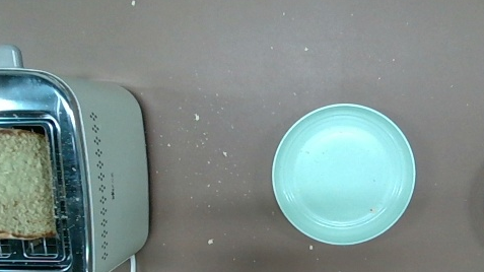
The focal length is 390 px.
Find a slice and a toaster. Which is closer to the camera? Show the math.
Slice: at (7, 164), depth ≈ 36.7 cm
Toaster: at (90, 122), depth ≈ 41.3 cm
Depths: 36.7 < 41.3
Answer: slice
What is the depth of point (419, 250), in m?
0.583
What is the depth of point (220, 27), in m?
0.543
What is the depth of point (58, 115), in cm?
38.7
